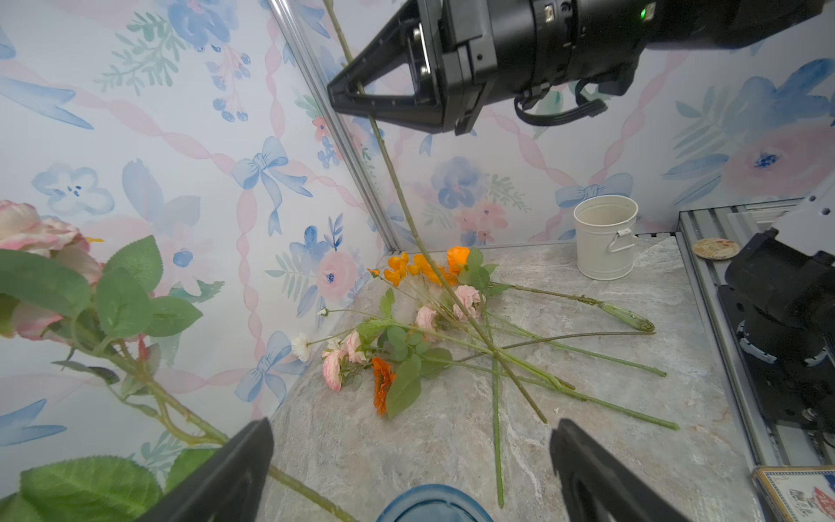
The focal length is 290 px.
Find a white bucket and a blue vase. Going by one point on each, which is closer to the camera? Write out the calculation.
White bucket: at (604, 214), depth ≈ 54.8 cm
Blue vase: at (433, 503), depth ≈ 20.5 cm
Depths: 20.5 < 54.8
Answer: blue vase
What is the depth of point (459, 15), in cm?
15.9
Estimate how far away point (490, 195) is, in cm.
74.9
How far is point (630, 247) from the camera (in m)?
0.505
